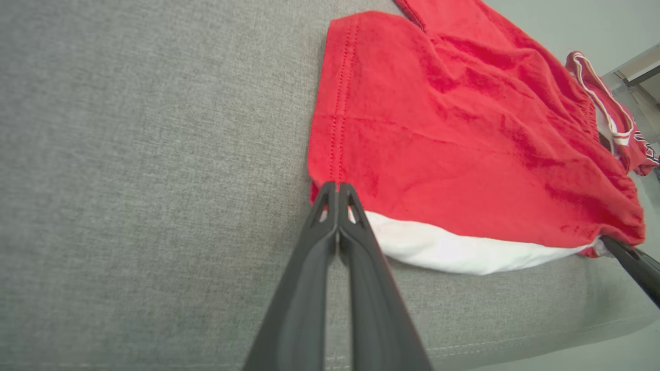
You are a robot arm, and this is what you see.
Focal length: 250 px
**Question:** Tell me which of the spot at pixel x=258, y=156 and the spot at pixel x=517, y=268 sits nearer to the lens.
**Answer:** The spot at pixel x=258, y=156

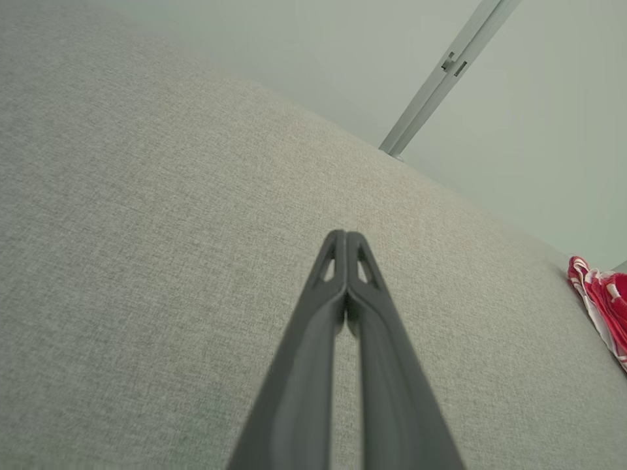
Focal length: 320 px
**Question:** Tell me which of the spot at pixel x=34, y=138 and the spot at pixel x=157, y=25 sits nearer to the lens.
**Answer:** The spot at pixel x=34, y=138

